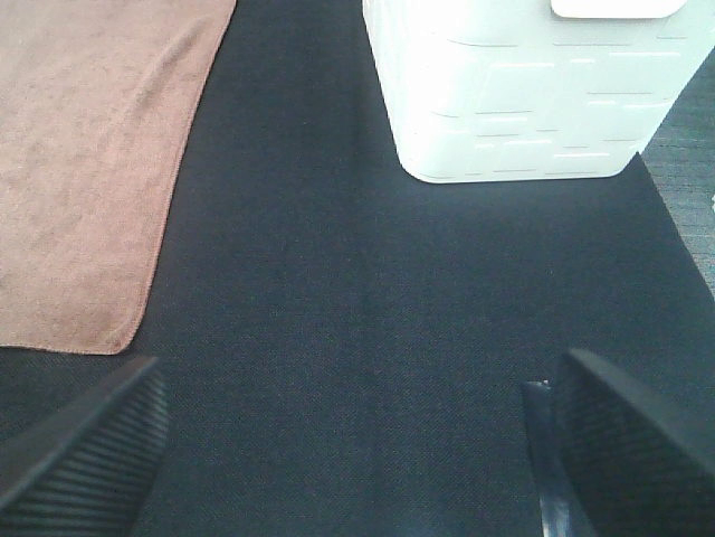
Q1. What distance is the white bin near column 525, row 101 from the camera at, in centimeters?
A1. 40.9 centimeters

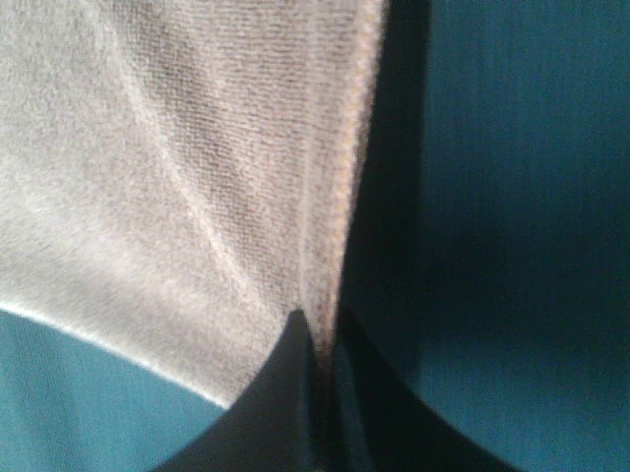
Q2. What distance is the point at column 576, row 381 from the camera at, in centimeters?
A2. 11.5 centimeters

